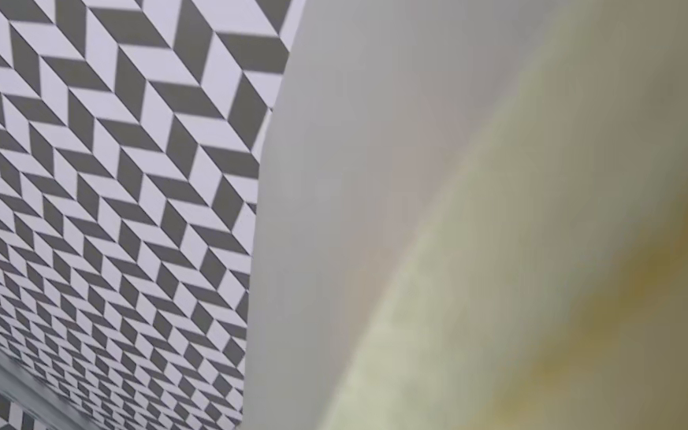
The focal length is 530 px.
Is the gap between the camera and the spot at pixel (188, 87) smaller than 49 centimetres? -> Yes
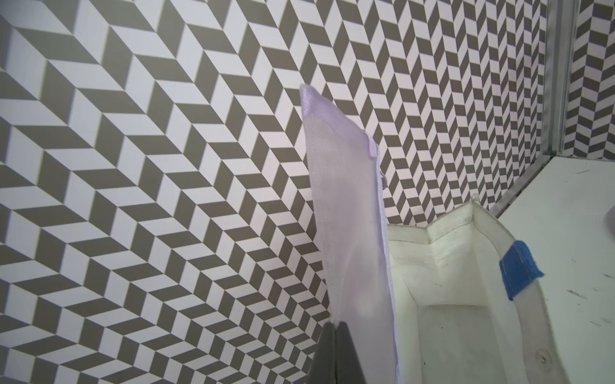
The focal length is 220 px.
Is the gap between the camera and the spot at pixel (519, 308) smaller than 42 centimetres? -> Yes
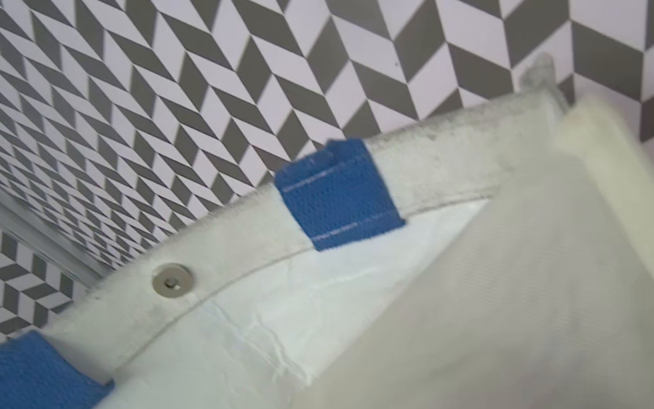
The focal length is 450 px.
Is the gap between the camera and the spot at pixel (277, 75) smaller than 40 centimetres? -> Yes
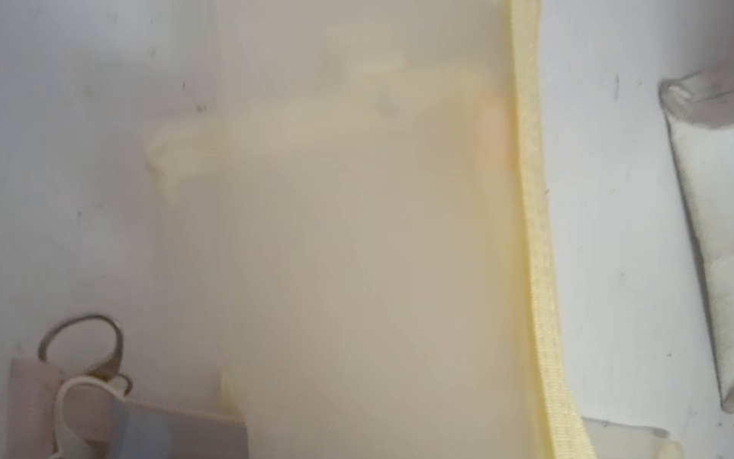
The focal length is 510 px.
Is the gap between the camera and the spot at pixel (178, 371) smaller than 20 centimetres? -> Yes
